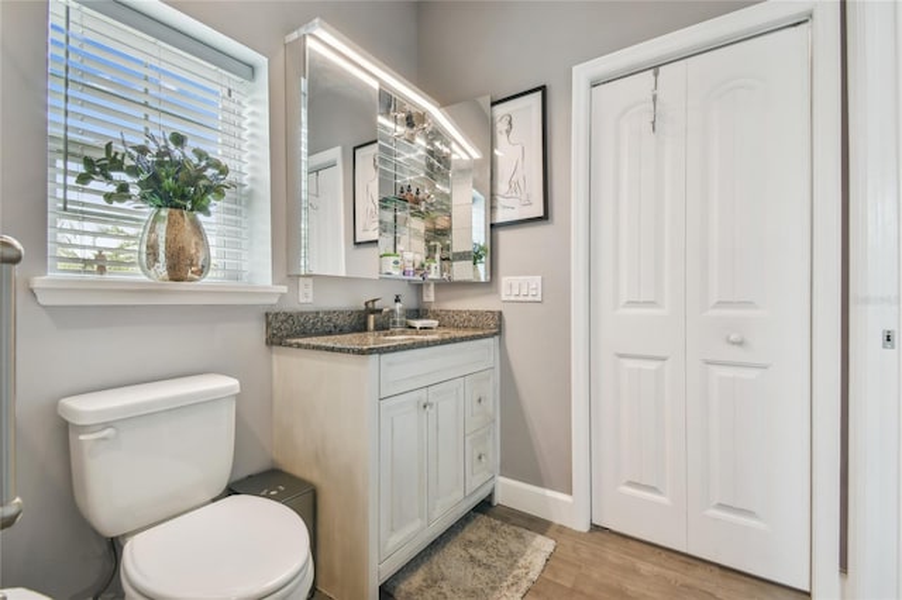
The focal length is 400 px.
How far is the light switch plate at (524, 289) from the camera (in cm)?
204.9
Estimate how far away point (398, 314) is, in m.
2.152
